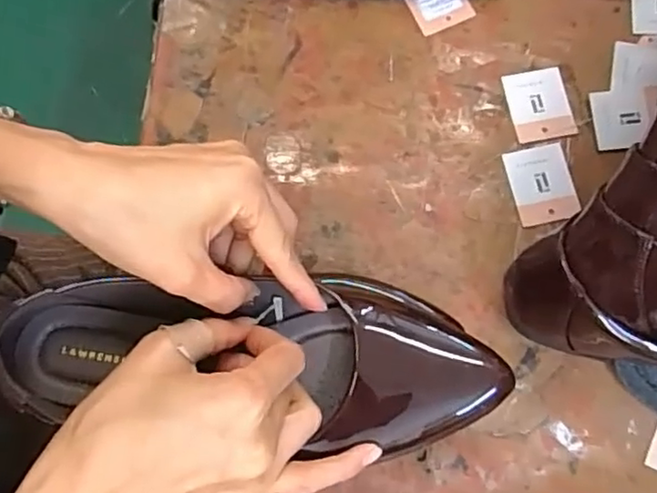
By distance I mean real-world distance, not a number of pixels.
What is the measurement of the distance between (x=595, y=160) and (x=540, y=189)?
0.04m

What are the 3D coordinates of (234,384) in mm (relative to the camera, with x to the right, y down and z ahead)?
(-39, 58, 263)

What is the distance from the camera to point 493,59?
41.6 cm

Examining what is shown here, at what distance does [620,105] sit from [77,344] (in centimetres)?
36.1

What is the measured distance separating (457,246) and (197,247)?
175 millimetres

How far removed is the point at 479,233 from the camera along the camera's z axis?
1.284 feet

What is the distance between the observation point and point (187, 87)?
412 millimetres

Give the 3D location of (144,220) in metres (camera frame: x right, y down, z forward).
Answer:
(-0.080, -0.012, 0.273)

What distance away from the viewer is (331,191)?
1.311ft

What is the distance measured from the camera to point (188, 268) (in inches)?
11.22

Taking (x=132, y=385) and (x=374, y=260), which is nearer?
(x=132, y=385)

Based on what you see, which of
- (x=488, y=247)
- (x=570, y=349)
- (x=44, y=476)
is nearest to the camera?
(x=44, y=476)

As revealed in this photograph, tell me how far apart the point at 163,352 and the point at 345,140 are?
19.3 cm

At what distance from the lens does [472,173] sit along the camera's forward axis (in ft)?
1.32

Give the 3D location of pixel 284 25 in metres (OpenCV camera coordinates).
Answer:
(-0.030, -0.151, 0.428)

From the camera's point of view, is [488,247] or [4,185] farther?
[488,247]

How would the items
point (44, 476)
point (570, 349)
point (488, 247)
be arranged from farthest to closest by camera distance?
point (488, 247) → point (570, 349) → point (44, 476)

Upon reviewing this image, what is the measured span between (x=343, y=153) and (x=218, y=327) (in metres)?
0.16

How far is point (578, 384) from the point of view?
368 millimetres

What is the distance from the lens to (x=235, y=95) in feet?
1.36

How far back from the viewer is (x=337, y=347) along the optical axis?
34.0 cm

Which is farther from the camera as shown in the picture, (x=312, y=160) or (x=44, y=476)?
(x=312, y=160)

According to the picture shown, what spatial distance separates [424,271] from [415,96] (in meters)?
0.12
